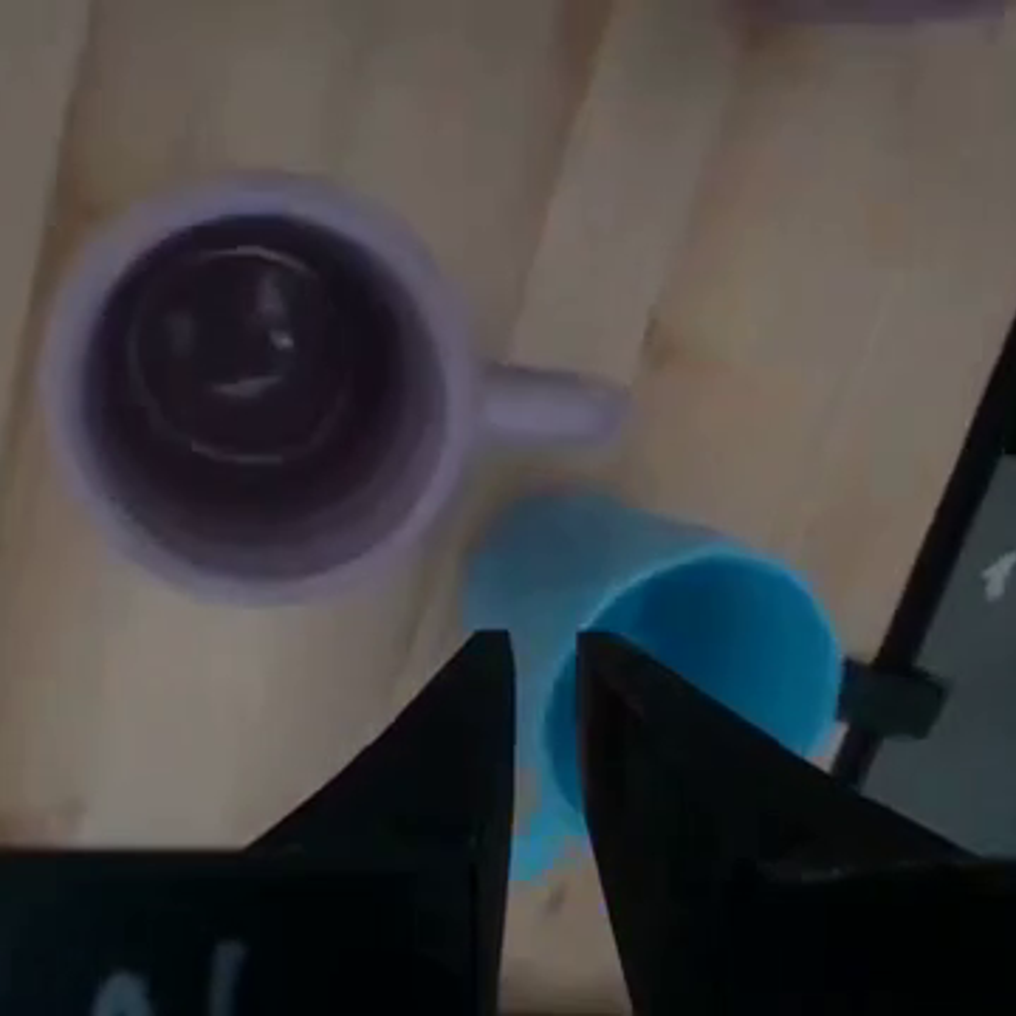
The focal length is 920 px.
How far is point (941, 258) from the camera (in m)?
0.331
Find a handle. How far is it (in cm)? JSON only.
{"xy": [548, 407], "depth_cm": 20.1}
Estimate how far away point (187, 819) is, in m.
0.305
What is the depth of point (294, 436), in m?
0.222
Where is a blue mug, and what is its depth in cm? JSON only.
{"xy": [585, 565], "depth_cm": 24.0}
